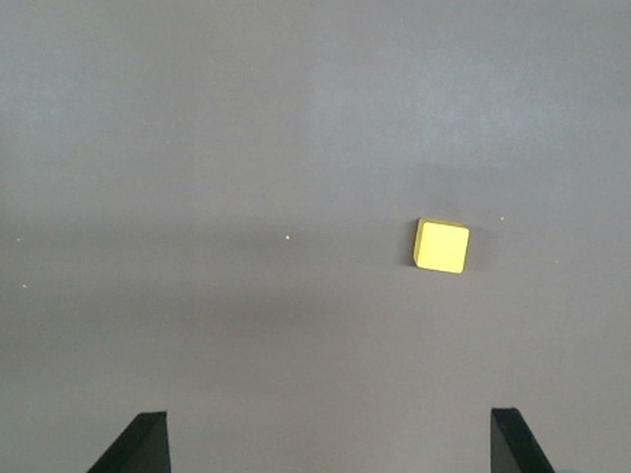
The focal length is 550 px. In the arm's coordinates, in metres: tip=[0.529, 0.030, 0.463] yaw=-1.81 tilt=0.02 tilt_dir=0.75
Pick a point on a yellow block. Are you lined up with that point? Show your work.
Yellow block: pixel (439, 250)
Going straight down, the gripper lands at: (361, 231)
Error right in the image ≈ 0.084 m
Error up in the image ≈ -0.016 m
Image right, in the arm's axes = (cos(yaw), sin(yaw)) = (cos(-1.81), sin(-1.81)) = (-0.237, -0.972)
Image up, in the arm's axes = (-sin(yaw), cos(yaw)) = (0.972, -0.237)
Move = error right × image right + error up × image up = 0.084 × (-0.237, -0.972) + (-0.016) × (0.972, -0.237) = (-0.035, -0.078) m
Target = tip + move = (0.529, 0.030) + (-0.035, -0.078) = (0.494, -0.048) m
Length of the move = √((-0.035)² + (-0.078)²) = 0.085 m
Lined up (within 0.02 m)? 0.085 ≥ 0.02, so no
